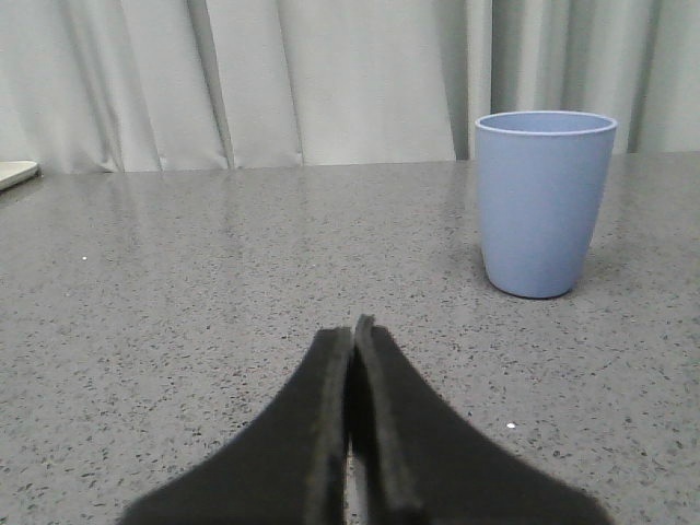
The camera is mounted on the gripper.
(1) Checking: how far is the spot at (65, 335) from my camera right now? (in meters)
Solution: 0.318 meters
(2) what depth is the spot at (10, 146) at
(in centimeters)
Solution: 69.4 centimeters
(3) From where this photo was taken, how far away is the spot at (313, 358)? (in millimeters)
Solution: 104 millimeters
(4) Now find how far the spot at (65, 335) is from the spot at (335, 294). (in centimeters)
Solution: 16.2 centimeters
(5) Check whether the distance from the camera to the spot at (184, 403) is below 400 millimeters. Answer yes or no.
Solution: yes
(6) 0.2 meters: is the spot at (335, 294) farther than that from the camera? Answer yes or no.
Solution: yes
